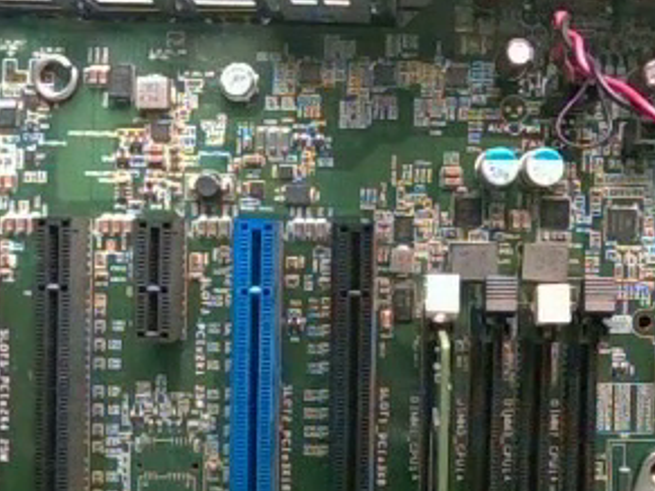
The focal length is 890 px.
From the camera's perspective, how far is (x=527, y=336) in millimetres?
188

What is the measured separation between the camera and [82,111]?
200 millimetres

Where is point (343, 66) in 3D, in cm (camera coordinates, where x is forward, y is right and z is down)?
(19.5, 0.4, -3.9)

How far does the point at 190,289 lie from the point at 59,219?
0.100 feet

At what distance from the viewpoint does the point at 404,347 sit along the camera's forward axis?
19.5 centimetres

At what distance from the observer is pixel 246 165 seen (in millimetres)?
197

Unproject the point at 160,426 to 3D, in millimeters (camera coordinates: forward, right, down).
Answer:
(199, -36, 40)

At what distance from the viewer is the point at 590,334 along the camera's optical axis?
185 millimetres

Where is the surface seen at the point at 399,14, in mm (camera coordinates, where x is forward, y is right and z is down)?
(194, 16, -51)

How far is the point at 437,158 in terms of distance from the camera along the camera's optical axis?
194 millimetres

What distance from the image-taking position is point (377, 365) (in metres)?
0.195

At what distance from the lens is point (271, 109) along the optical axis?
7.75 inches

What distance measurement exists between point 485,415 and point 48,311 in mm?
96

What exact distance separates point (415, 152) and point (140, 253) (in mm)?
62

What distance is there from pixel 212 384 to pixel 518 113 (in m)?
0.090

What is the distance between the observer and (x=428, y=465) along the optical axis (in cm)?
19.2

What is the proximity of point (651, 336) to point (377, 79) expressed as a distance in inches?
3.27

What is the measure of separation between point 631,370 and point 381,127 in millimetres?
77
